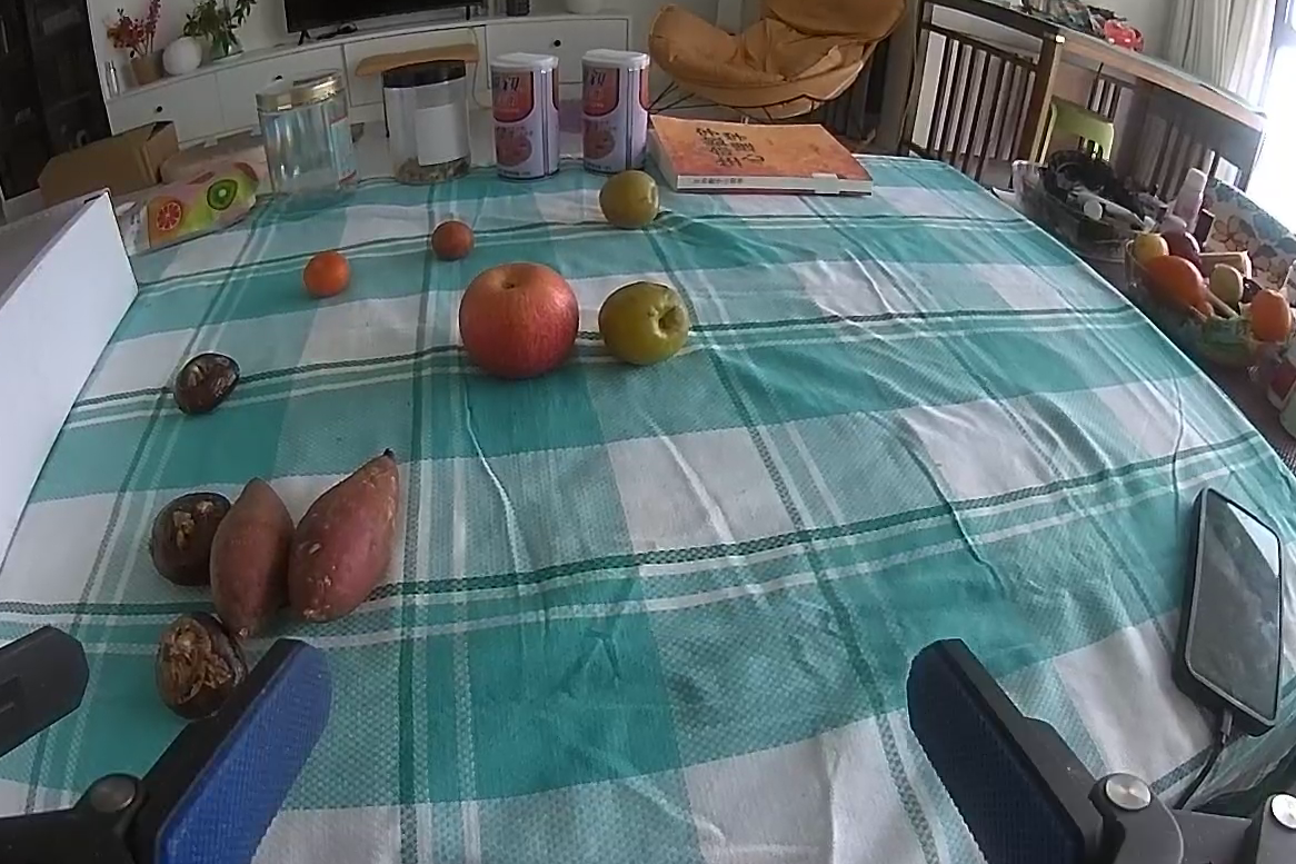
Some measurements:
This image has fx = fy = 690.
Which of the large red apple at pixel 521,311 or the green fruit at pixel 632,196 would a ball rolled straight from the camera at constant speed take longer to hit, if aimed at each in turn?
the green fruit

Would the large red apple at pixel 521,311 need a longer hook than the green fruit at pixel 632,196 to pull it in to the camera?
no

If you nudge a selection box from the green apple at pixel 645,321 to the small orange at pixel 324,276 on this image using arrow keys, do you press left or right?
left

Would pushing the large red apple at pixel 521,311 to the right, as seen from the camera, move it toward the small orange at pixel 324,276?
no

